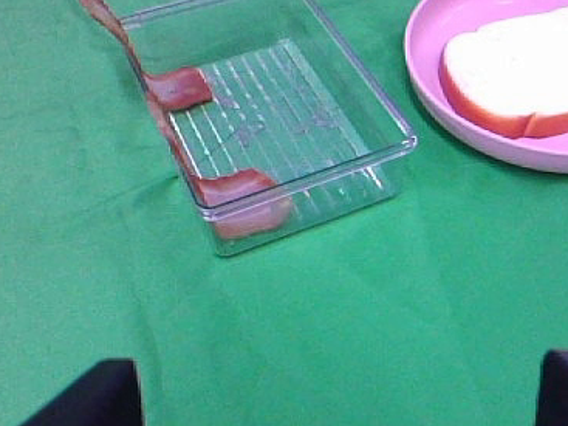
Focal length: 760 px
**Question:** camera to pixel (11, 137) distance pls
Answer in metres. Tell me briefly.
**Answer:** In camera coordinates, pixel (11, 137) has a depth of 0.521 metres.

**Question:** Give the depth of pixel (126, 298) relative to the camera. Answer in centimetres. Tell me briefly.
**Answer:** In camera coordinates, pixel (126, 298) has a depth of 43.2 centimetres.

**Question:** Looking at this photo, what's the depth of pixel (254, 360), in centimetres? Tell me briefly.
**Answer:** Along the camera's viewing axis, pixel (254, 360) is 40.2 centimetres out.

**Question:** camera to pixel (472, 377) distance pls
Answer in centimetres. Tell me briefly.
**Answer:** The depth of pixel (472, 377) is 38.8 centimetres.

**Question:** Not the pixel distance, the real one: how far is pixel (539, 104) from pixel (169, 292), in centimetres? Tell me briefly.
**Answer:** The segment joining pixel (539, 104) and pixel (169, 292) has a length of 25.9 centimetres.

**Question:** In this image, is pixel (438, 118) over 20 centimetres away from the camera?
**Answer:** Yes

